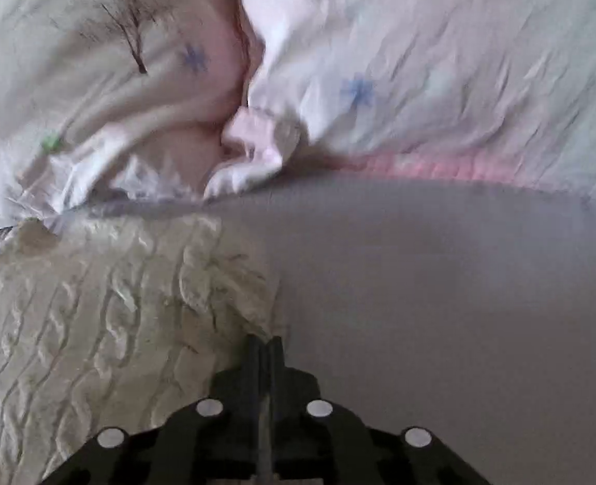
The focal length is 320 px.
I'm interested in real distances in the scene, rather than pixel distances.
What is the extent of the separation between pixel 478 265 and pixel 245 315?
0.143 meters

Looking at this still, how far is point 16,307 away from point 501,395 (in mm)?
257

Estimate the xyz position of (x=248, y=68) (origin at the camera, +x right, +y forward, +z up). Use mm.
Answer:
(-37, 232, 144)

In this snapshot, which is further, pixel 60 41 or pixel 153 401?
pixel 60 41

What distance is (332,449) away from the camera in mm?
62

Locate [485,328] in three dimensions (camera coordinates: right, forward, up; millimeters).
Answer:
(103, 147, -43)

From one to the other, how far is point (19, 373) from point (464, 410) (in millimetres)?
209

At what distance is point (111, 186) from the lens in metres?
0.233

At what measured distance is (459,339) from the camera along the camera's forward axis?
0.475 feet

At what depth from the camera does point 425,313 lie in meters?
0.157

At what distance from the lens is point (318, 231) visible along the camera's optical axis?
203mm

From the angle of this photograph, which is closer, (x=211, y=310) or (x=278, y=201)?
(x=211, y=310)

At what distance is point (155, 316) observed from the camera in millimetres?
123

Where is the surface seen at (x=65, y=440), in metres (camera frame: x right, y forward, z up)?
(-0.089, 0.080, -0.076)

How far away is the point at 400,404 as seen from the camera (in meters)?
0.127

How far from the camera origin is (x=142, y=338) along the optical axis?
0.116 metres

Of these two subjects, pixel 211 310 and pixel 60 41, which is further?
pixel 60 41

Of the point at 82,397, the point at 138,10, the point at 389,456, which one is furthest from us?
the point at 138,10

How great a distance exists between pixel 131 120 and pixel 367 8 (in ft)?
0.600

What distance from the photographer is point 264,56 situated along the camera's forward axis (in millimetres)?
200

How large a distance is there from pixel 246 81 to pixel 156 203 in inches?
4.83

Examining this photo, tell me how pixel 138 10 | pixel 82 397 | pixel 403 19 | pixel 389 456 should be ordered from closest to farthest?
1. pixel 389 456
2. pixel 82 397
3. pixel 403 19
4. pixel 138 10

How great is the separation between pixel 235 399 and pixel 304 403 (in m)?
0.020
